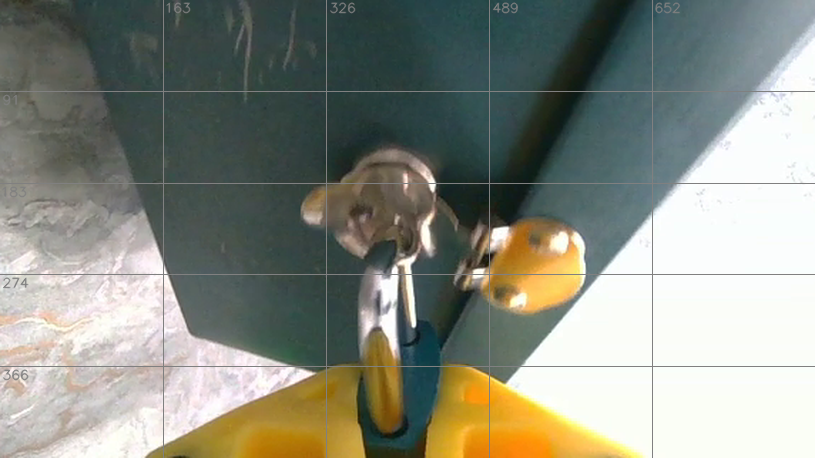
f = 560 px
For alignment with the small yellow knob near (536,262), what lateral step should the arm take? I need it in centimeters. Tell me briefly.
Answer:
Approximately 2.1 cm right.
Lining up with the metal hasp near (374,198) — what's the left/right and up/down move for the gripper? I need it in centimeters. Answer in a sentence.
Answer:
Move 0.3 cm left and 3.5 cm up to align with the metal hasp near (374,198).
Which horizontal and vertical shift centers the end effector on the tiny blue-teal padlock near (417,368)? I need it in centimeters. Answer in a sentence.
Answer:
The move is 0.3 cm right and 1.5 cm up.
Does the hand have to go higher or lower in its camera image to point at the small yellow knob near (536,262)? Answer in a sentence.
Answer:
It's up.
